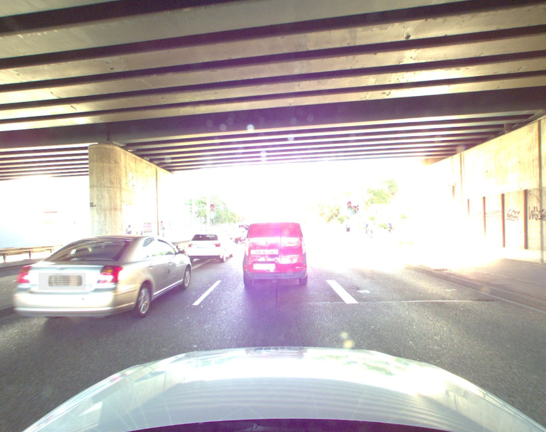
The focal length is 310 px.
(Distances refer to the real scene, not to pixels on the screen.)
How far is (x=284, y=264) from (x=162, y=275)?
295cm

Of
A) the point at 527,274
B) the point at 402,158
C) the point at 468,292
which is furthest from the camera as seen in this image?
the point at 402,158

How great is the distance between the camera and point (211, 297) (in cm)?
711

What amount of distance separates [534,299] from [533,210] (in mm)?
6044

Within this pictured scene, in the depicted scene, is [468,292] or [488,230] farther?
[488,230]

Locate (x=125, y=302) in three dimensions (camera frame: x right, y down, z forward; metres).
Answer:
(-2.30, 1.33, 4.82)

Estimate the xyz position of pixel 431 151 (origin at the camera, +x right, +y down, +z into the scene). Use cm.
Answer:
(842, -335, 1679)

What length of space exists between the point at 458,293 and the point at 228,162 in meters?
14.1

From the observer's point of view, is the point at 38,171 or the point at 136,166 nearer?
the point at 136,166

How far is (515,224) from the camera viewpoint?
36.5 ft

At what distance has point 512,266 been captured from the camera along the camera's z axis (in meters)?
9.59

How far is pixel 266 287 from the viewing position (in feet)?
26.5

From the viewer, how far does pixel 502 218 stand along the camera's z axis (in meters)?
11.8

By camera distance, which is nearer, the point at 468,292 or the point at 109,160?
the point at 468,292

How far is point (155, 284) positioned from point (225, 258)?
330 inches

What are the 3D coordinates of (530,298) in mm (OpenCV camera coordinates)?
(4939, 1580, 5960)

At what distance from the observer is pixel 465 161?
560 inches

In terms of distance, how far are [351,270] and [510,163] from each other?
6.91 meters

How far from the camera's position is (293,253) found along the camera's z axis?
795cm

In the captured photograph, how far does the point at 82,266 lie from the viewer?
464cm

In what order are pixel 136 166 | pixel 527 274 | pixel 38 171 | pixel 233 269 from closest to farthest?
pixel 527 274 < pixel 233 269 < pixel 136 166 < pixel 38 171

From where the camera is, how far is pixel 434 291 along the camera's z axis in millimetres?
7233

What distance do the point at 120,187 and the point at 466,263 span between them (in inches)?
524
